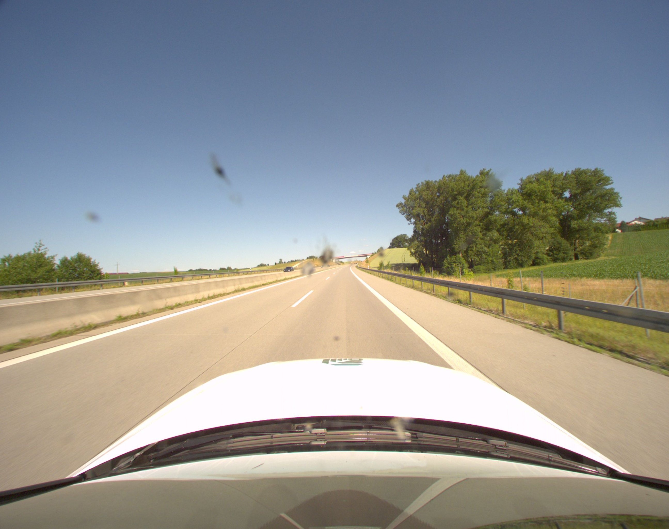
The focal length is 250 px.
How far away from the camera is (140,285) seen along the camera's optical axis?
940 inches

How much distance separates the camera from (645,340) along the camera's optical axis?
5101mm

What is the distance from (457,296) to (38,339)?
13.4 metres

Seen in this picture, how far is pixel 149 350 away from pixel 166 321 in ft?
9.22

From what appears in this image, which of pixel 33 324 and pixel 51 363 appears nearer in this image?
pixel 51 363

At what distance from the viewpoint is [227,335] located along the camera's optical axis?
552 centimetres

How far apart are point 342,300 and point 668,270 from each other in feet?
129

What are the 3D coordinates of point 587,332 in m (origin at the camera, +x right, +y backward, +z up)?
(5.35, -5.38, -1.46)

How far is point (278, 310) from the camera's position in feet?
28.6

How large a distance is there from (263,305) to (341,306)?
3.08m

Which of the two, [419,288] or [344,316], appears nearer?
[344,316]

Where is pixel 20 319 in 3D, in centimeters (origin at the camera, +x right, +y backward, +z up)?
(-658, -518, -114)

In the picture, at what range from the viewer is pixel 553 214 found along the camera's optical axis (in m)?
77.3

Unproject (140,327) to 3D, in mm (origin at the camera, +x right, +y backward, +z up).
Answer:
(-5141, -6470, -1639)

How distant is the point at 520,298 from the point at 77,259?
54.7m

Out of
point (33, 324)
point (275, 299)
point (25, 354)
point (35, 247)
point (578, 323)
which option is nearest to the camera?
point (25, 354)

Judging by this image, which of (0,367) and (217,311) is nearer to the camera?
(0,367)

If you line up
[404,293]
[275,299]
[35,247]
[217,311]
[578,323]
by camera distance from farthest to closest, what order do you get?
[35,247] > [404,293] > [275,299] > [217,311] > [578,323]

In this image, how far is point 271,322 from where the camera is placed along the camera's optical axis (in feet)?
22.7

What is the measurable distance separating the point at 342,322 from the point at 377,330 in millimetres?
1193

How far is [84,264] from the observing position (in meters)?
37.8

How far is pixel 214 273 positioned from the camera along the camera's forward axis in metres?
37.3

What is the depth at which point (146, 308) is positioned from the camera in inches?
330
